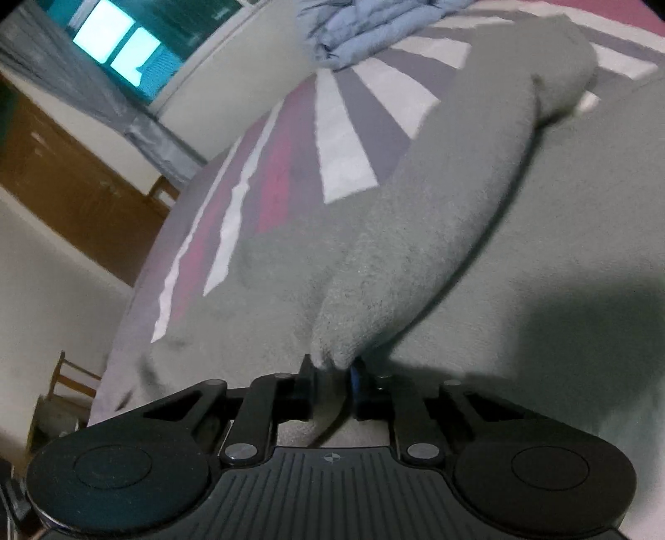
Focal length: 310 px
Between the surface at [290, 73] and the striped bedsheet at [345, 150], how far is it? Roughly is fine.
Approx. 130 cm

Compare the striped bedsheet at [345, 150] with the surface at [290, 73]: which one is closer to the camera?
The striped bedsheet at [345, 150]

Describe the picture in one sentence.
A black two-fingered gripper pinches a grey cloth lying on a bed with a striped sheet, with a blue quilt, a curtain and a window behind.

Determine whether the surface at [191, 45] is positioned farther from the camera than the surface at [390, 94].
Yes

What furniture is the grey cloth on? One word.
Bed

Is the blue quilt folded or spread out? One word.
Folded

